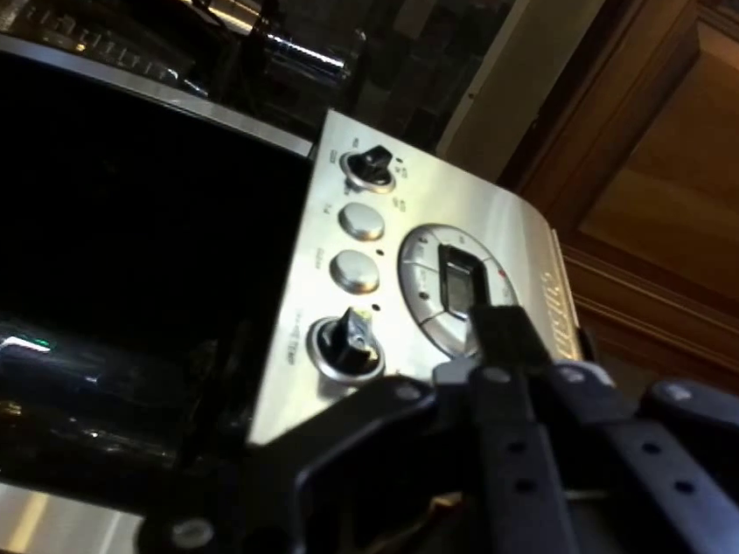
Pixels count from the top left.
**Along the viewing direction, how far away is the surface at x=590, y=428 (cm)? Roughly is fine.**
10 cm

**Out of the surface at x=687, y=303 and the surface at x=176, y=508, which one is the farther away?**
the surface at x=687, y=303

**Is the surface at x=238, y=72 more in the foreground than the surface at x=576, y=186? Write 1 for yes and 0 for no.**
1

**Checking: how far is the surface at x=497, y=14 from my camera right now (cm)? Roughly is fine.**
102 cm

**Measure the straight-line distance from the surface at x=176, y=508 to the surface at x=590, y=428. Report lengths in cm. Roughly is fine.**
7 cm

